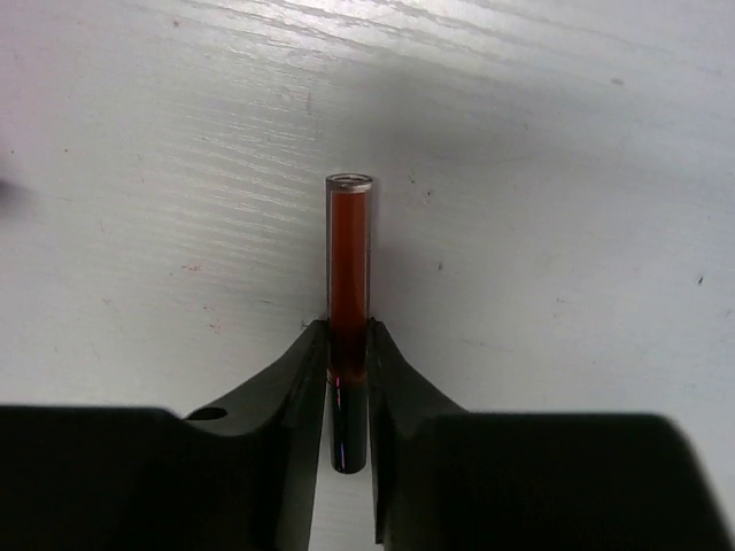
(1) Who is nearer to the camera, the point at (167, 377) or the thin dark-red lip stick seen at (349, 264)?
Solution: The thin dark-red lip stick seen at (349, 264) is closer.
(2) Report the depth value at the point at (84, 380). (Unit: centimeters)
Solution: I'd estimate 16 cm.
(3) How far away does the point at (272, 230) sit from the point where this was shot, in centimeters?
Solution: I'd estimate 13 cm.
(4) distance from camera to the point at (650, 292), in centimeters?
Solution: Roughly 14 cm from the viewpoint.
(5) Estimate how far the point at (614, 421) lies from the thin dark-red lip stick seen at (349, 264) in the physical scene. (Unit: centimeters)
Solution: It's about 10 cm.
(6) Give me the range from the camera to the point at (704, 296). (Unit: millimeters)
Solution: That's 140 mm.
